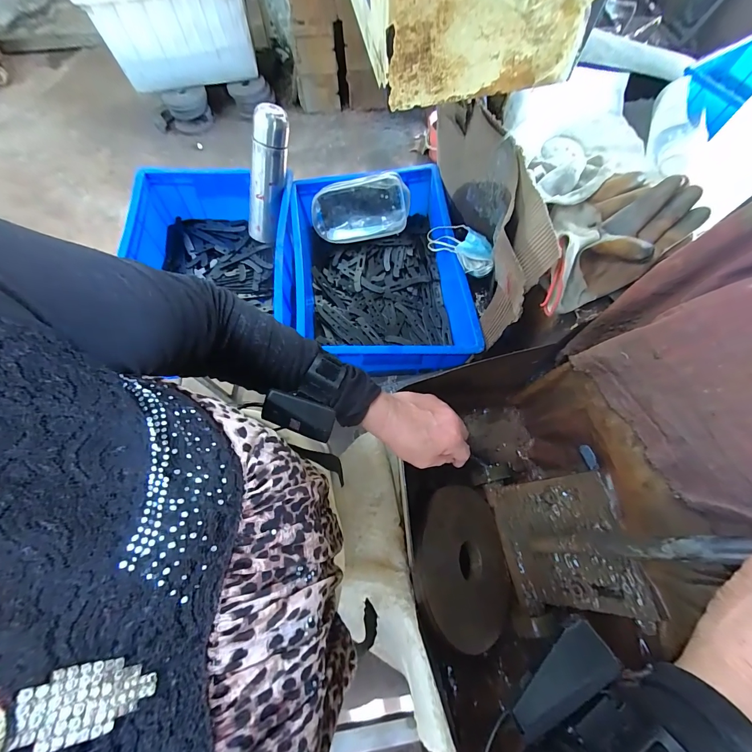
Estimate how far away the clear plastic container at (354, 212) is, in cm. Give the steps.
Edges: (311, 219), (410, 200)
True span ≈ 20.6 cm
Span in pixels = sqrt((410 - 311)^2 + (219 - 200)^2) = 101 px
Focal length ≈ 340 px
Distance from the camera = focal length * true span / span in pixels = 340 * 20.6 / 101 = 69.3 cm
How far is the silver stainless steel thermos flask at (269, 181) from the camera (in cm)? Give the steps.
Edges: (272, 103), (265, 243)
True span ≈ 27.7 cm
Span in pixels = sqrt((272 - 265)^2 + (243 - 103)^2) = 140 px
Distance from the camera = focal length * true span / span in pixels = 340 * 27.7 / 140 = 67.3 cm
